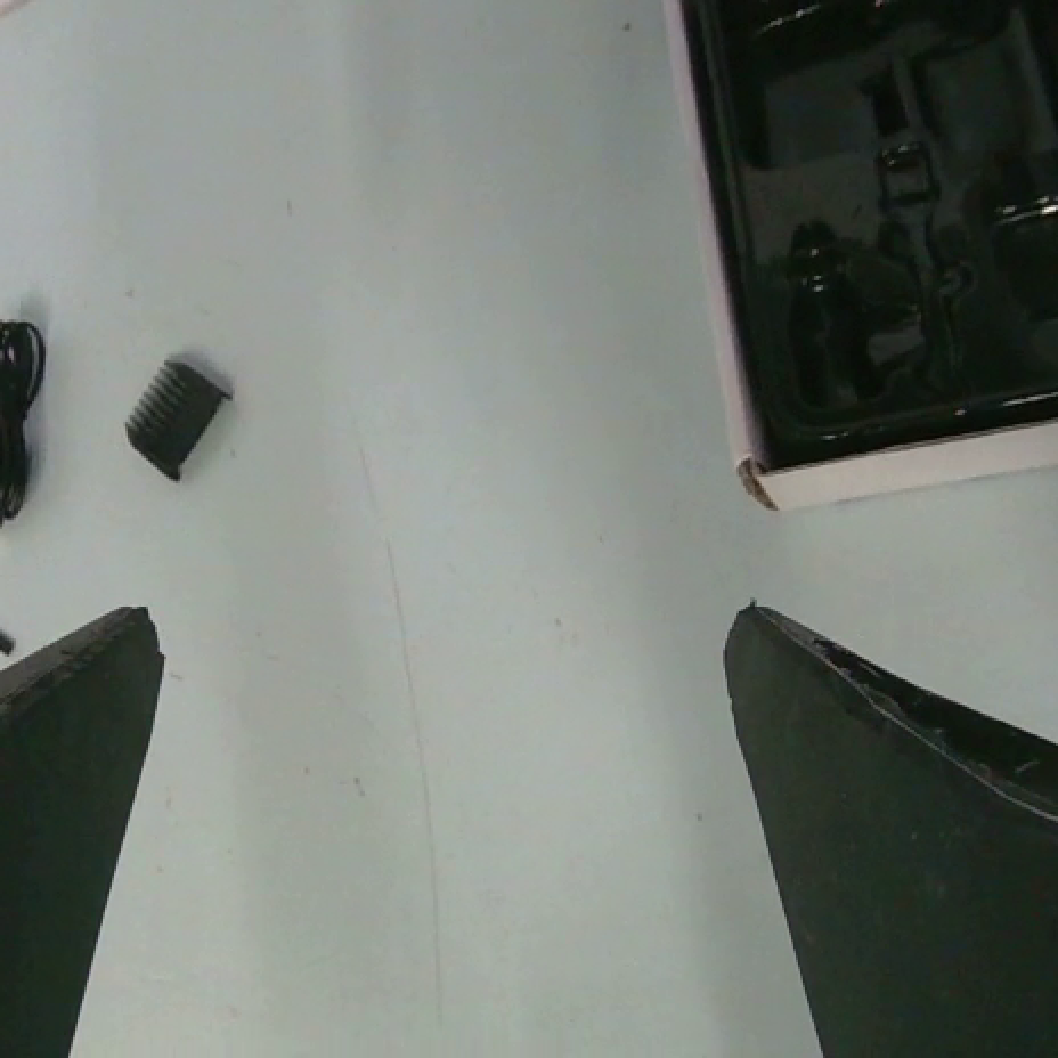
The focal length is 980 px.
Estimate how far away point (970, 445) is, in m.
0.286
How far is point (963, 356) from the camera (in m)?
0.285
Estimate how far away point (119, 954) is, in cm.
43.0
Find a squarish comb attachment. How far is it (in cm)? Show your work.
Pixel: (178, 407)
Opposite edges: (148, 459), (200, 373)
Size in the image = sqrt((200 - 148)**2 + (459 - 373)**2) = 100 px
Actual size ~ 4.9 cm
Depth = focal length * actual size / size in the image = 980 * 4.9 / 100 = 48.0 cm
